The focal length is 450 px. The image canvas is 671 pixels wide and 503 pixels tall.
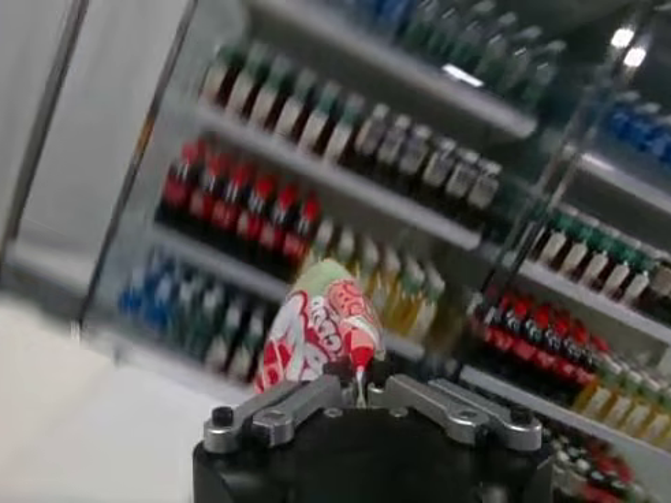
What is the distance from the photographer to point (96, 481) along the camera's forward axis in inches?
15.34

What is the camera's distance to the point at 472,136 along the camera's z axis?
57.94 inches

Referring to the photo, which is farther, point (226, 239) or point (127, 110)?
point (127, 110)

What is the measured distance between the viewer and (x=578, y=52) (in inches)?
47.22

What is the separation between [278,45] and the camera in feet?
4.783

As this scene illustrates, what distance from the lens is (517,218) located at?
1143mm

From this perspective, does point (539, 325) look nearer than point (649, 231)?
Yes

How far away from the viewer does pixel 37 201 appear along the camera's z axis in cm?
180.0

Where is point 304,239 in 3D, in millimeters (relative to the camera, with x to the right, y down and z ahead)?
(-87, -32, 1248)

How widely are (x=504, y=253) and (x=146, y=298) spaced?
0.971 m

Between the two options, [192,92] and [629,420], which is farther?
[629,420]

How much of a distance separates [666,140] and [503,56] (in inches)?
20.63

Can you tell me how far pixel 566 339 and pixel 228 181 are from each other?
3.568 ft

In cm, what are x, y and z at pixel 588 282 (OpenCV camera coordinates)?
(74.3, 9.1, 132.6)

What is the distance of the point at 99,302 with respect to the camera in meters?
1.210

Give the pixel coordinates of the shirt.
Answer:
(319, 327)

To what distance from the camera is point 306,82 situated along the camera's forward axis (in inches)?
47.05

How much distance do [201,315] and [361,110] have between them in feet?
2.356
